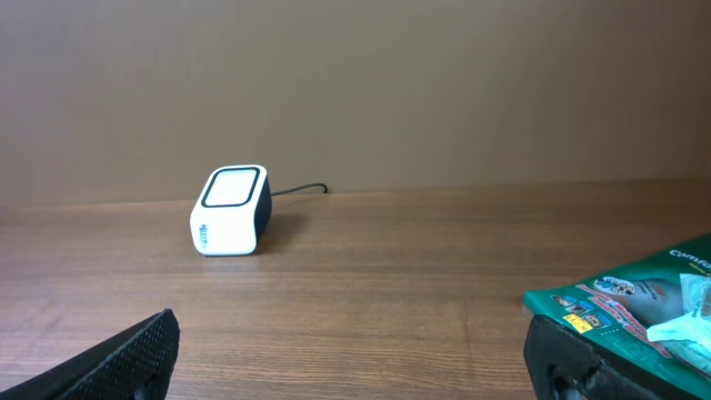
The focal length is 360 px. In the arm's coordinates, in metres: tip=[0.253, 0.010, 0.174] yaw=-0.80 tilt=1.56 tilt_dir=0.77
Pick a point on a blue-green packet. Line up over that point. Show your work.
Blue-green packet: at (626, 299)
Spot straight below the gripper: below the image
Error right in the image: about 0.240 m
Error up in the image: about 0.192 m
Image right, in the arm's axes = (cos(yaw), sin(yaw)) = (cos(-0.80), sin(-0.80)) = (0.697, -0.717)
Image up, in the arm's axes = (-sin(yaw), cos(yaw)) = (0.717, 0.697)
Move = error right * image right + error up * image up = 0.240 * (0.697, -0.717) + 0.192 * (0.717, 0.697) = (0.305, -0.038) m
Goal = tip + move = (0.253, 0.010) + (0.305, -0.038) = (0.558, -0.028) m
Length of the move = sqrt(0.305^2 + (-0.038)^2) = 0.307 m
Lined up before moving (within 0.02 m)? 0.307 >= 0.02, so no
